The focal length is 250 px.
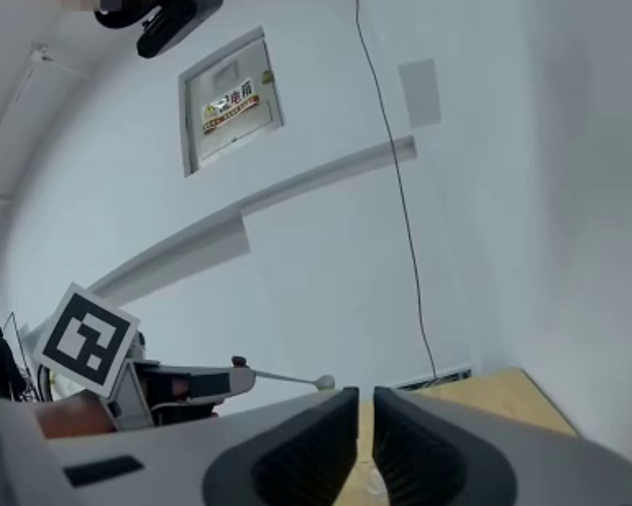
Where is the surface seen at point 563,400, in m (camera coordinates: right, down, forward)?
(0.483, 0.296, 0.294)

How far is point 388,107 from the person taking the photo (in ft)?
2.330

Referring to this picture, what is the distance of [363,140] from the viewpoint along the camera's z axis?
73.7 cm

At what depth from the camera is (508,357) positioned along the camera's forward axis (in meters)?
0.588

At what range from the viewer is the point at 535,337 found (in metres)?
0.398

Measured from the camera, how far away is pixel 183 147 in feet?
3.321

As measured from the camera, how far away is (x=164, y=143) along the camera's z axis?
1.043m

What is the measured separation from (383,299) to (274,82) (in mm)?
927

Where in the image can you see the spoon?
(286, 378)

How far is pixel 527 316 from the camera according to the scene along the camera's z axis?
1.390ft

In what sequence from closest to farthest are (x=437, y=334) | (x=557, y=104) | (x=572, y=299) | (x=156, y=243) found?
(x=557, y=104)
(x=572, y=299)
(x=437, y=334)
(x=156, y=243)

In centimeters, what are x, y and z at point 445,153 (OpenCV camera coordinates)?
(38.5, -31.2, 66.5)

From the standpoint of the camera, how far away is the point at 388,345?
2.557ft

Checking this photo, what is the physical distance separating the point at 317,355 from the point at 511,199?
77.4 cm

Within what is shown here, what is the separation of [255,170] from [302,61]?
447mm

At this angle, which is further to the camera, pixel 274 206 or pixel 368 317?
pixel 274 206

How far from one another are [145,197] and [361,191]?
98.8 cm

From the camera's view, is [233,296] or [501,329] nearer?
[501,329]
